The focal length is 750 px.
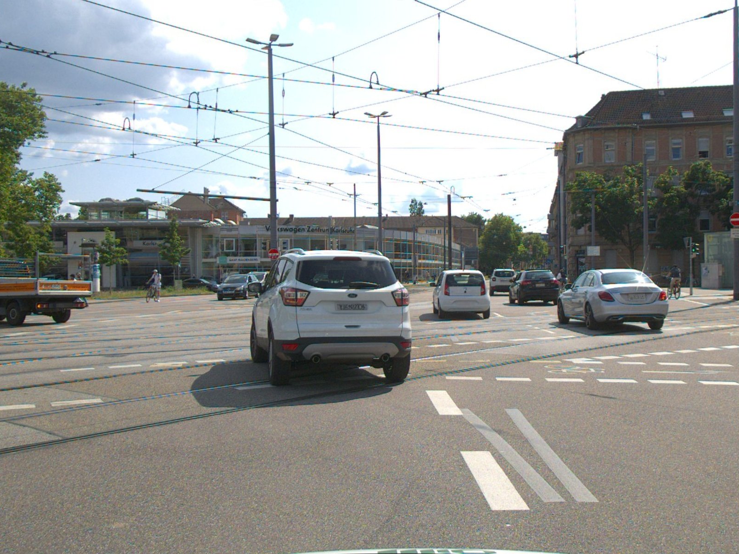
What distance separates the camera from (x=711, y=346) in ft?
46.1

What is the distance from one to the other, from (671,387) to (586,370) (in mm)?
1574

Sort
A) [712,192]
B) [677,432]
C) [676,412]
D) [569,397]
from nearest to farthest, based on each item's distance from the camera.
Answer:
1. [677,432]
2. [676,412]
3. [569,397]
4. [712,192]

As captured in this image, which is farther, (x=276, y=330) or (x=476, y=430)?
(x=276, y=330)

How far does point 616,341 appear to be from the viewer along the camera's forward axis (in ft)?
48.6

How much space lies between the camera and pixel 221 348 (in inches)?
588

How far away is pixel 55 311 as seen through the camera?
22857 millimetres

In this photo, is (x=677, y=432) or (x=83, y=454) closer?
(x=83, y=454)

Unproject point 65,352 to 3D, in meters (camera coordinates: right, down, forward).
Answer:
(-5.72, 1.37, 14.30)

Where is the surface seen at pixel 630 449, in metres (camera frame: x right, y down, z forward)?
(2.21, 1.39, 6.25)

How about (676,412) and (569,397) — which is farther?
(569,397)

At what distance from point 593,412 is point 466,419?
1.43m

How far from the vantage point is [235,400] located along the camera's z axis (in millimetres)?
8417

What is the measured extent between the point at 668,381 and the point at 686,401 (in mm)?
1499

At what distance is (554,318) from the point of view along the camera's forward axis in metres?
22.0

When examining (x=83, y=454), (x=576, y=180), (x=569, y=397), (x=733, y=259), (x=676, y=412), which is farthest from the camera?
(x=576, y=180)

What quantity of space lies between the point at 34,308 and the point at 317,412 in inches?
688

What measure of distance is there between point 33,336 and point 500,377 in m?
13.6

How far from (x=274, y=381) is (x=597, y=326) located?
1027 centimetres

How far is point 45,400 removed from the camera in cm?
872

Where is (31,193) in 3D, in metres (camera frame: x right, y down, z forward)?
(-27.78, -6.59, 62.35)

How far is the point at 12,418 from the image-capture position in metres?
7.83

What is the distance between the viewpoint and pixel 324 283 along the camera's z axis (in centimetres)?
874
